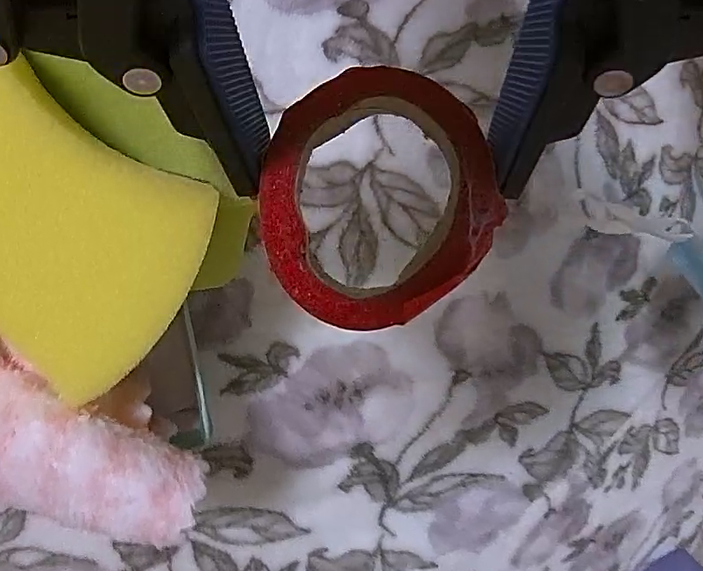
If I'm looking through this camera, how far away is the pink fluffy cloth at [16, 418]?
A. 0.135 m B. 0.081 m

A.

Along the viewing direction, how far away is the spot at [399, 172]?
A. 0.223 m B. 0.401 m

A.

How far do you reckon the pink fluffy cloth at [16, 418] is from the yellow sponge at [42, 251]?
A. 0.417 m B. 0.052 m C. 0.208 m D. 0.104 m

B.

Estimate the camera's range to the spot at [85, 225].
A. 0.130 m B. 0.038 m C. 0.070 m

A.

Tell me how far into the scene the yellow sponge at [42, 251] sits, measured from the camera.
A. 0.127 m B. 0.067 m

A.

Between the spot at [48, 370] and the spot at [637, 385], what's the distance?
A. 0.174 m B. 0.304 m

B.

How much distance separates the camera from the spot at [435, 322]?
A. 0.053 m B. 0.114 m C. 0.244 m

C.

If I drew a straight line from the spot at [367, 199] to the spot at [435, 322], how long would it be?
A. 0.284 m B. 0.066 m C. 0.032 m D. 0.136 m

B.

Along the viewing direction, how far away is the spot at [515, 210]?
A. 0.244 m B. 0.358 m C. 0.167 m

A.

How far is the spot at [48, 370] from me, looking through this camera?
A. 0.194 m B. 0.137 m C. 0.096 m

B.

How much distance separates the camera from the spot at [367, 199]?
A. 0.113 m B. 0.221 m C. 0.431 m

B.

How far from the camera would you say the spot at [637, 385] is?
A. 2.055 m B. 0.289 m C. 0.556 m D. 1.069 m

B.

